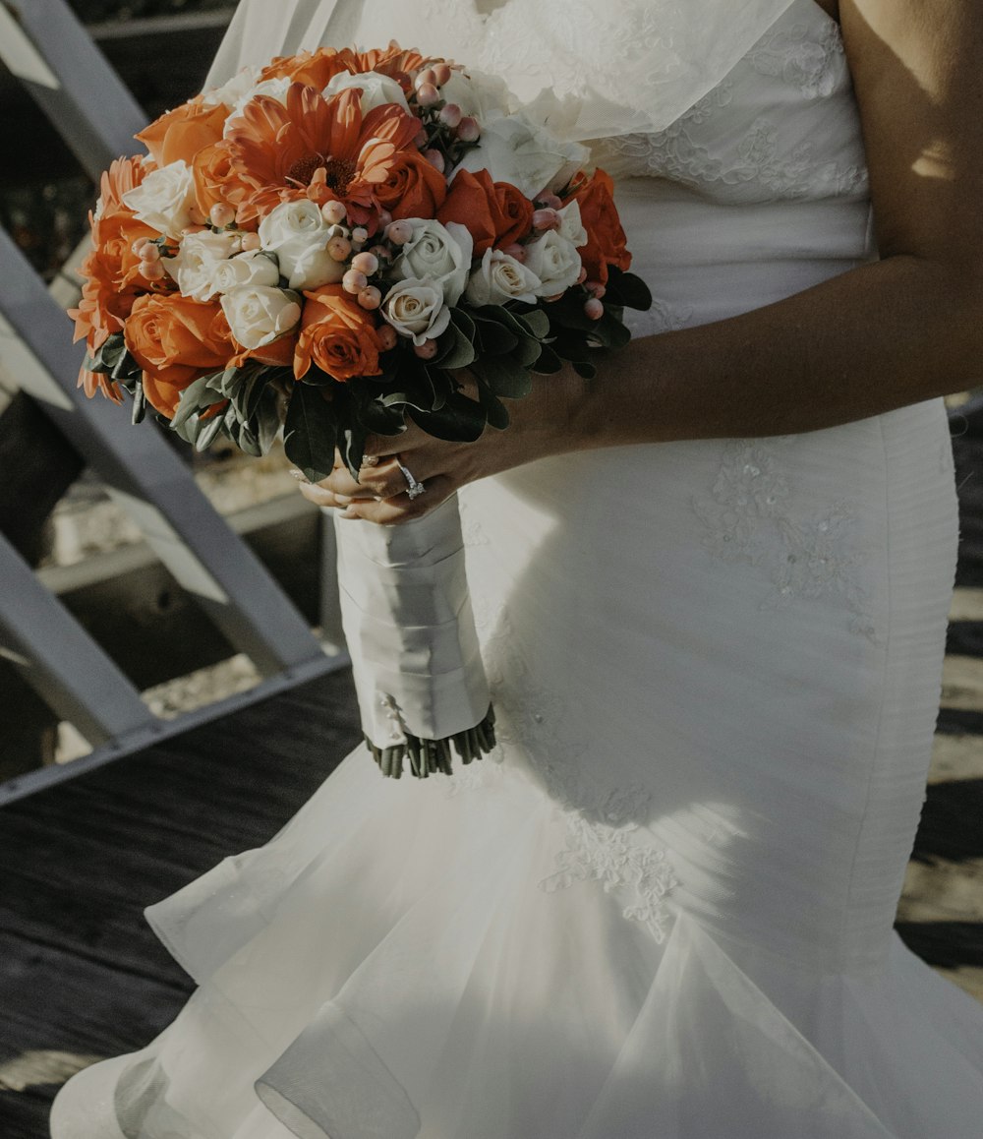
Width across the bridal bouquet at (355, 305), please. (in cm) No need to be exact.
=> 29
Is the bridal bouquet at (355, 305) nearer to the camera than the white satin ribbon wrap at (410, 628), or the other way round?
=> bridal bouquet
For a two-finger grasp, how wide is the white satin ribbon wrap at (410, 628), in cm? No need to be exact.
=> 8
